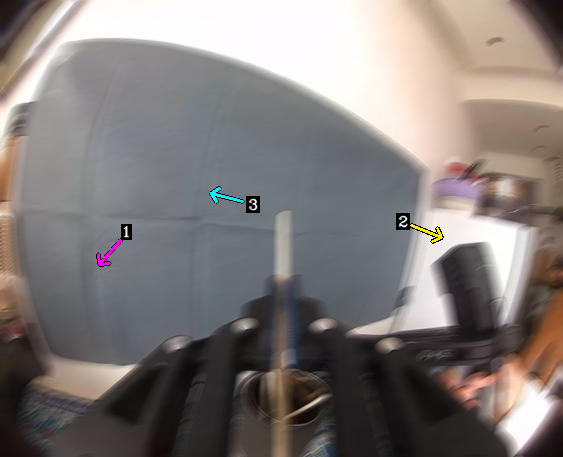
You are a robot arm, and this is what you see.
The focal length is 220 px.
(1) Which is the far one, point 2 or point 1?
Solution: I think point 2.
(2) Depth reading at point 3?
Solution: Approximately 0.338 m.
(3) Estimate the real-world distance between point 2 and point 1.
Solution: It comes to 1.065 m.
